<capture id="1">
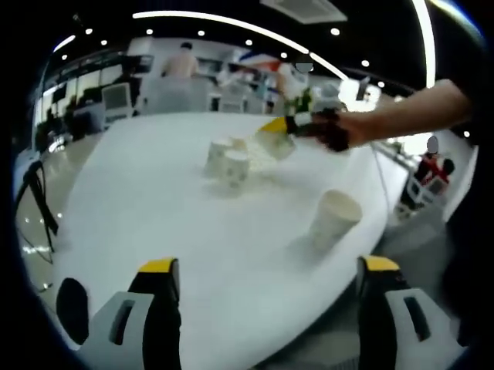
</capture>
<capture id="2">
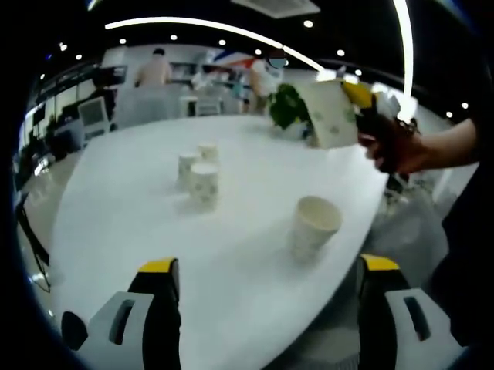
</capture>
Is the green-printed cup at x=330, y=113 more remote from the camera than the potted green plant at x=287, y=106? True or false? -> False.
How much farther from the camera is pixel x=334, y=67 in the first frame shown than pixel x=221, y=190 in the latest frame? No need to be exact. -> 130 inches.
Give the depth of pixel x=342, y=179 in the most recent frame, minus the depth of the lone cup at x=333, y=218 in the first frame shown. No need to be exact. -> 14 inches.
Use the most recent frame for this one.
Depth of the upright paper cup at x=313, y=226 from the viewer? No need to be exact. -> Around 8 inches.
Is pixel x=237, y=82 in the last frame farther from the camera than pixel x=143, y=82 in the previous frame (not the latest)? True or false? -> True.
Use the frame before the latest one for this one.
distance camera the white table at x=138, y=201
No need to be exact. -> Around 10 inches.
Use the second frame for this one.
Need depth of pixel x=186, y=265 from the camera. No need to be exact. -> Around 8 inches.
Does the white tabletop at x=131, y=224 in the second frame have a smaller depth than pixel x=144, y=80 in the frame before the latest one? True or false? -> True.
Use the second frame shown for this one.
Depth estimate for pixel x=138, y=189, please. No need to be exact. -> Around 12 inches.
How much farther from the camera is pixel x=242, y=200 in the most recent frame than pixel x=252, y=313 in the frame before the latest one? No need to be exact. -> 8 inches.
